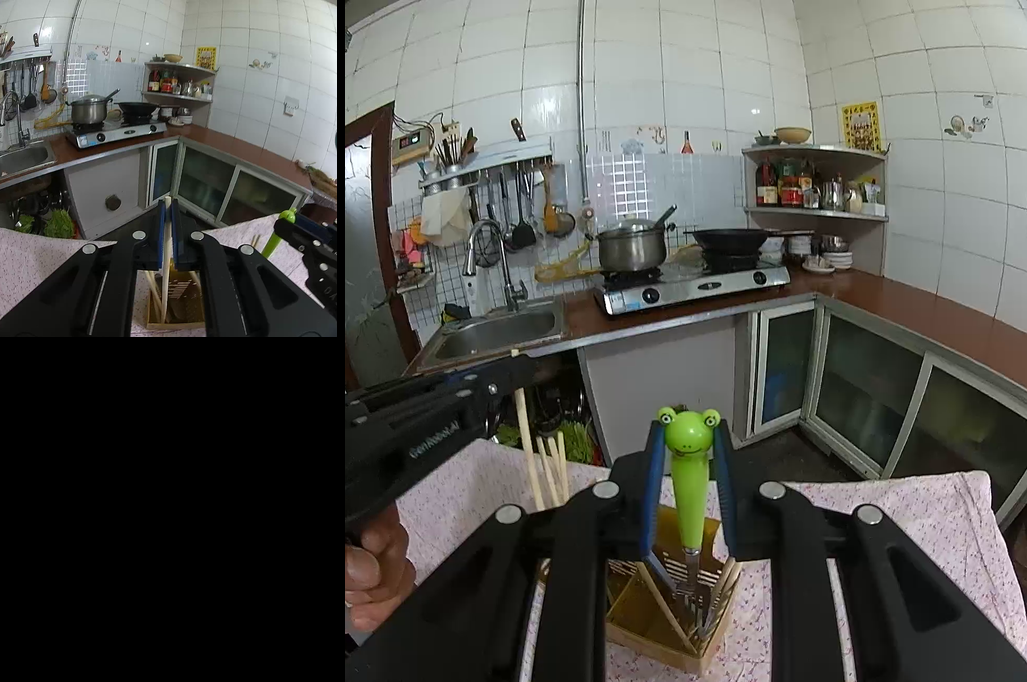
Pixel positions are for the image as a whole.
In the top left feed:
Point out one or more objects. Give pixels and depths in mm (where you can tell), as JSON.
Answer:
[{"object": "table", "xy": [140, 311]}, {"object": "wooden cutting board", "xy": [333, 186]}, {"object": "L-shaped brown countertop", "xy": [232, 145], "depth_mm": 1265}, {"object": "recessed steel sink", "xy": [16, 162]}, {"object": "two-burner gas stove", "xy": [117, 133], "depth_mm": 936}]

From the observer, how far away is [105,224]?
3.721ft

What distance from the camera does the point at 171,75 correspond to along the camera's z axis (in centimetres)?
146.9

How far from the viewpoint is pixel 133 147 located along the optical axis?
0.972 metres

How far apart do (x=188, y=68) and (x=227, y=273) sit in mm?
1672

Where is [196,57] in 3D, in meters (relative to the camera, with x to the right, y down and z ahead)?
(0.331, -1.293, 1.515)

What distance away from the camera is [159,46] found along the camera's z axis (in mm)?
1384

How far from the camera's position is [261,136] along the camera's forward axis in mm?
1355

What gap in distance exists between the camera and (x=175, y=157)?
4.572 feet

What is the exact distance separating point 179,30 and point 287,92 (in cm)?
145.8

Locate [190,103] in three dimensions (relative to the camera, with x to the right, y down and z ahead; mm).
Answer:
(259, -752, 1746)

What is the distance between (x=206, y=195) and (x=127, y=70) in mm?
1367

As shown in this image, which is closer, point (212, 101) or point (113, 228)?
point (113, 228)

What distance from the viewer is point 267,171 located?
88.7cm

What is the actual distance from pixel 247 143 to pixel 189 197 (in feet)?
2.567

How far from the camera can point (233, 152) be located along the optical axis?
3.565 ft

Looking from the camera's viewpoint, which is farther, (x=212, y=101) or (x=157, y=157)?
(x=212, y=101)
